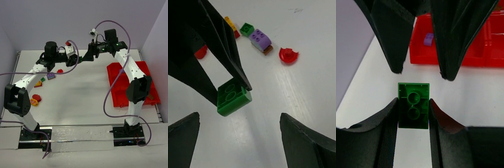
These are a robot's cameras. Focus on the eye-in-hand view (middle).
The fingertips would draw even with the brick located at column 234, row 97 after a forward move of 23 millimetres.
